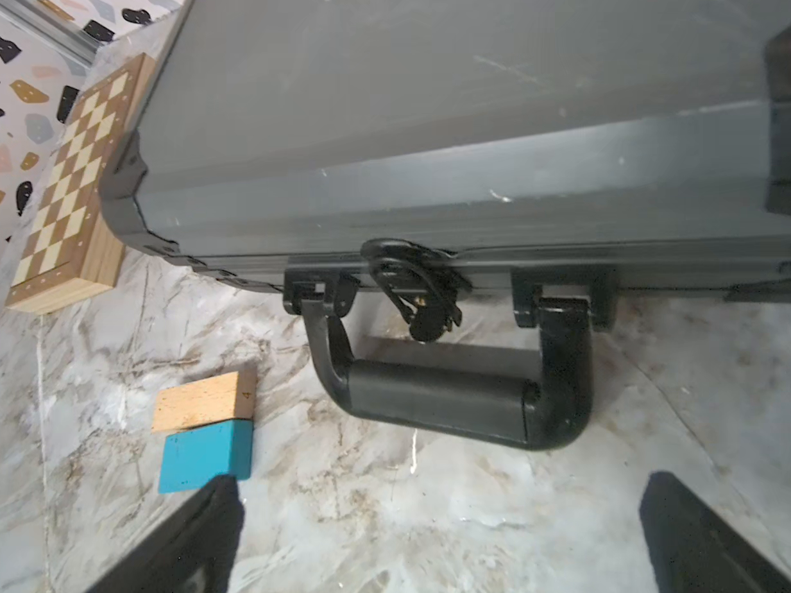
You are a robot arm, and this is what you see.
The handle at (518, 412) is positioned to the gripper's right.
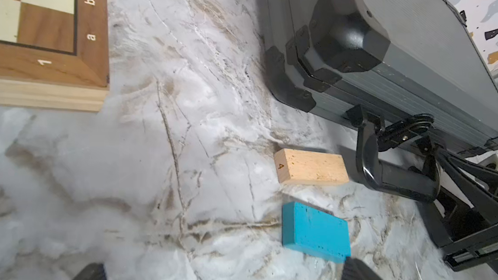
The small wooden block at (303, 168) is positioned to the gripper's right.
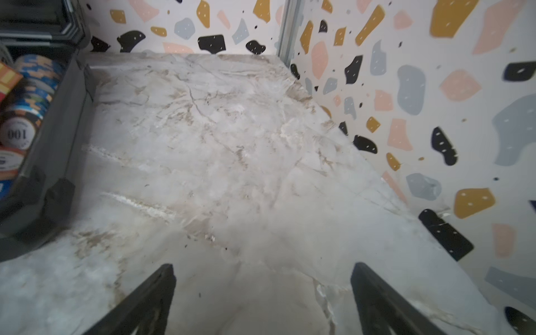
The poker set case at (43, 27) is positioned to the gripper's left.
